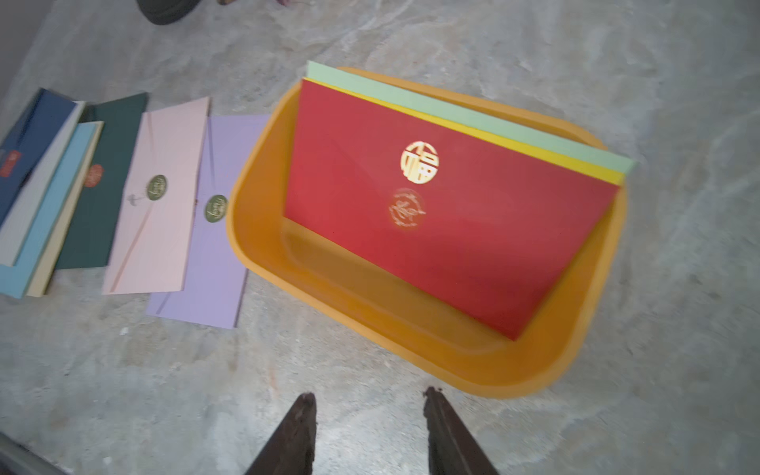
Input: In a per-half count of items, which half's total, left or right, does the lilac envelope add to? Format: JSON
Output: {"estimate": "left"}
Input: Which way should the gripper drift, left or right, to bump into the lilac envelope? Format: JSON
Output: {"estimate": "left"}
